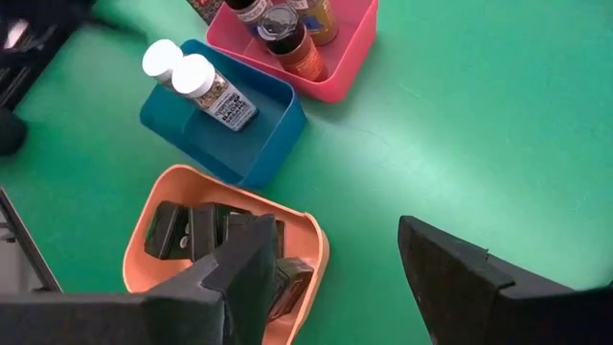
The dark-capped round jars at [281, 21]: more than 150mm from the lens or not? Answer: Yes
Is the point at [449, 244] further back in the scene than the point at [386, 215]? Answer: No
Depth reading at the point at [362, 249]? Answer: ~335mm
